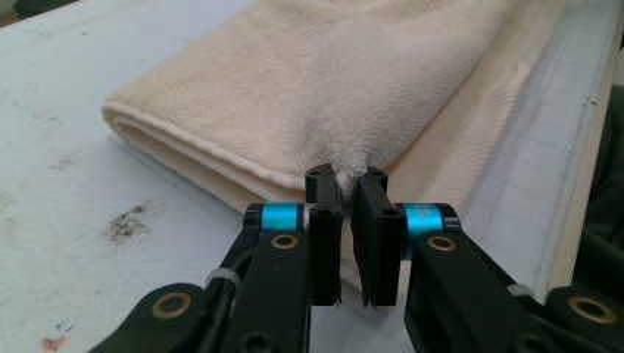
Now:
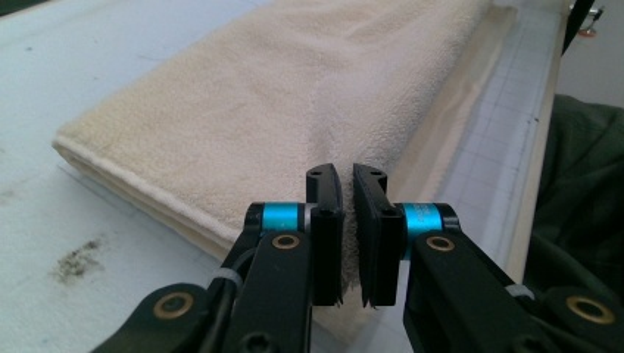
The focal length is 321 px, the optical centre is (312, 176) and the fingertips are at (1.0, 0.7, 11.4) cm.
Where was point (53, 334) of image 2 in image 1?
[105, 286]
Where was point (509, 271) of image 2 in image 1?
[559, 258]
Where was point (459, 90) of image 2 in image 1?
[507, 69]
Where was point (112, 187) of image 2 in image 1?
[157, 154]
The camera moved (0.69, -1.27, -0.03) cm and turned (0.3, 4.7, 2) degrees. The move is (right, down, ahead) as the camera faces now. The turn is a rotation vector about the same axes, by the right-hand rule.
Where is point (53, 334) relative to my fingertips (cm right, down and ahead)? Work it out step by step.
Match in image 1: (105, 286)
Lens distortion: small
With the camera's turn undone = (105, 286) rotated by (-0.3, -4.7, -2) degrees = (69, 303)
Parallax in y = 303 − 334 = -31 px
Pixels from centre = 303 − 176 = 127 px
Depth = (focal length × move down − pixels from centre × move ahead) ÷ parallax = (321 × (-1.27) − 127 × (-0.03)) ÷ (-31) = (-407.67 − (-3.81)) ÷ (-31) = -403.86 ÷ (-31) = 13.0 cm
Right of the camera ≈ -10.6 cm
Down from the camera ≈ 6.5 cm
Offset = (right, down, depth) − fingertips = (-10.6, 6.5, 13.0) − (1.0, 0.7, 11.4) = (-11.6, 5.8, 1.6) cm
Is that point where the fingertips would close? no
